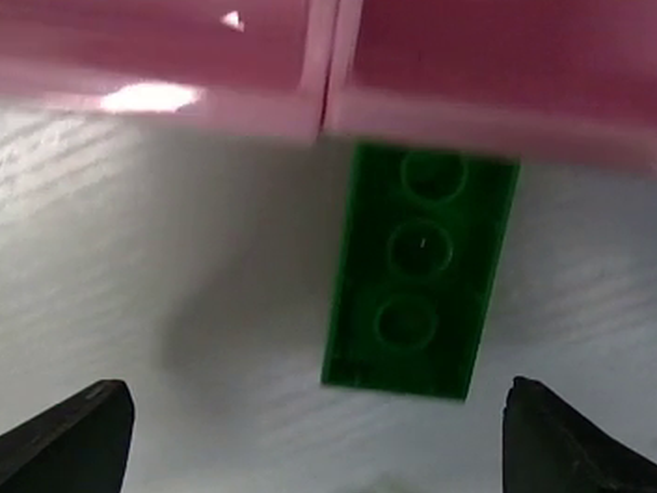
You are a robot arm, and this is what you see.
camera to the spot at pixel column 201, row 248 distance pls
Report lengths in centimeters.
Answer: 15.7 cm
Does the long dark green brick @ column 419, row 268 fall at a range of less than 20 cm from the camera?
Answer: yes
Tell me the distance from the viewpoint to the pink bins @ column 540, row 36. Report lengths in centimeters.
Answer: 14.4 cm
